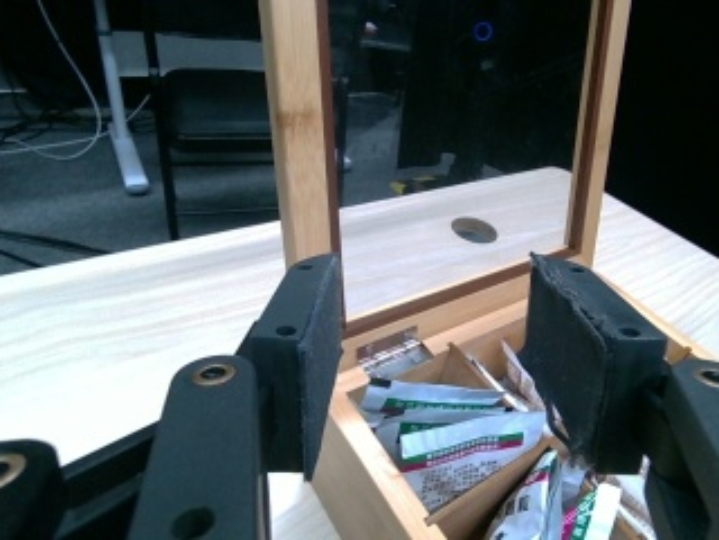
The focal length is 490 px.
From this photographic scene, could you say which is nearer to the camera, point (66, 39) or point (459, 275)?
point (459, 275)

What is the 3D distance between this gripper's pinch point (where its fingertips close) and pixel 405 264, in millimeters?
142

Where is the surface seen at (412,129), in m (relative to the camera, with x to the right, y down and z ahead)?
(0.025, -0.066, 0.228)

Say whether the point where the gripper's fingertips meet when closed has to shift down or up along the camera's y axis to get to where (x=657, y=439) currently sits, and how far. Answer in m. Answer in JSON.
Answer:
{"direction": "down", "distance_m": 0.017}

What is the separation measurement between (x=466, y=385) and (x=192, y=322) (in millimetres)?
202

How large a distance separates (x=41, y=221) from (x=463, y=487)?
157.9 cm

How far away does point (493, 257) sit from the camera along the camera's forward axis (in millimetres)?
289

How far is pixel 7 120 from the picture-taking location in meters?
1.888

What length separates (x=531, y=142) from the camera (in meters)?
0.275

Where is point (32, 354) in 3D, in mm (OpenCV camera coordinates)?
(-203, 53, 318)

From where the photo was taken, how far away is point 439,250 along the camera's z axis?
26.3cm

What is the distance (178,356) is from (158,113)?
0.947 meters

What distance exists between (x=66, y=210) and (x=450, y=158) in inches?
61.57

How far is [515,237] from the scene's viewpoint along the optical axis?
295mm

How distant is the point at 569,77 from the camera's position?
0.895ft

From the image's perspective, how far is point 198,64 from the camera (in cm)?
139.9

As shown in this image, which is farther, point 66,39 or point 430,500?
point 66,39

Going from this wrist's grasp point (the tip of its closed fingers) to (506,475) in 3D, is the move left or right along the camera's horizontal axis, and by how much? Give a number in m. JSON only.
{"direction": "right", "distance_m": 0.047}

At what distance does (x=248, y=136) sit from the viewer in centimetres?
114.3

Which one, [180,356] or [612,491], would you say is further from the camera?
[180,356]

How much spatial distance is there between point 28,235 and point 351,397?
4.816 ft

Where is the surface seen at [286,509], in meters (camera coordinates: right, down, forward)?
(-0.038, 0.126, 0.258)

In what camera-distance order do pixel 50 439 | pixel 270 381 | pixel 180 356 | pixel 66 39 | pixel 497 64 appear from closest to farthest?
pixel 270 381 < pixel 497 64 < pixel 50 439 < pixel 180 356 < pixel 66 39

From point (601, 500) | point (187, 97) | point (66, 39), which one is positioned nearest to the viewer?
point (601, 500)

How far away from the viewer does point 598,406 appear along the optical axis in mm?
73

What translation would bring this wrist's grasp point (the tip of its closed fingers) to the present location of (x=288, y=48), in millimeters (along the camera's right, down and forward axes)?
(-44, -89, 70)

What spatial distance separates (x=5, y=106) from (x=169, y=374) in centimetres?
210.2
